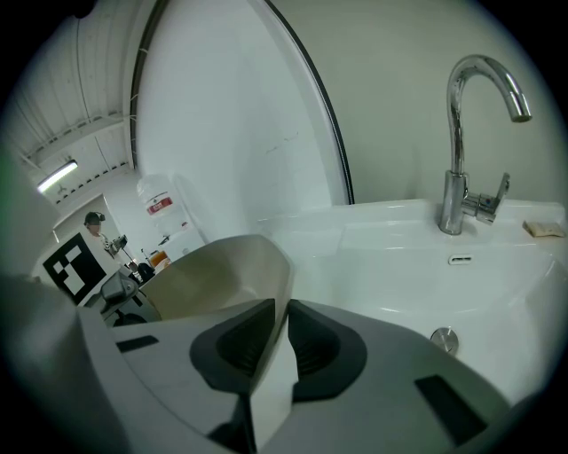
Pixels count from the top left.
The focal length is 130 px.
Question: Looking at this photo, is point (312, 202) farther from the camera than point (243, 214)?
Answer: No.

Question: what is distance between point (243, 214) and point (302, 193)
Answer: ~27.6 centimetres.

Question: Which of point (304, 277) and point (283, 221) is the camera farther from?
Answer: Point (283, 221).

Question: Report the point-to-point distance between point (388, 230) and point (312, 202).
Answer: ~19.1 centimetres.

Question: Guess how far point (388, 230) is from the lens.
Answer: ~23.4 centimetres.

